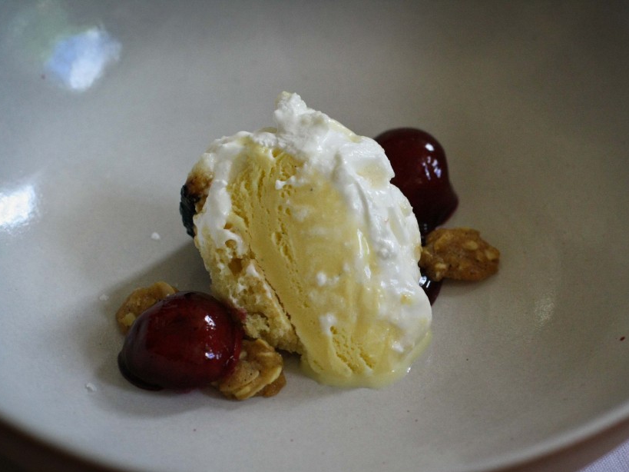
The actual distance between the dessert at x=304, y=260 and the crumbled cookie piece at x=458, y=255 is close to 4 centimetres.
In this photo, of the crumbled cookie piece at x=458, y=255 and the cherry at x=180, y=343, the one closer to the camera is the cherry.
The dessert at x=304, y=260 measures 7 centimetres across.
